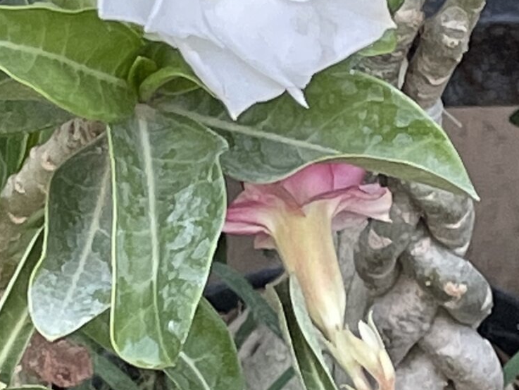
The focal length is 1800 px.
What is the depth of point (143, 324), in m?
0.425
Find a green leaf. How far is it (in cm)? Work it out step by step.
Position in the image: (333, 132)
Edge pixels: (162, 107), (453, 147)
Apparent size = sqrt((453 - 162)^2 + (147 - 107)^2) = 294 px
Real size: about 7.2 cm
Distance = focal length * real size / apparent size = 1800 * 7.2 / 294 = 44.1 cm
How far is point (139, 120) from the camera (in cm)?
44.2
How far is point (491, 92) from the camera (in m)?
0.613
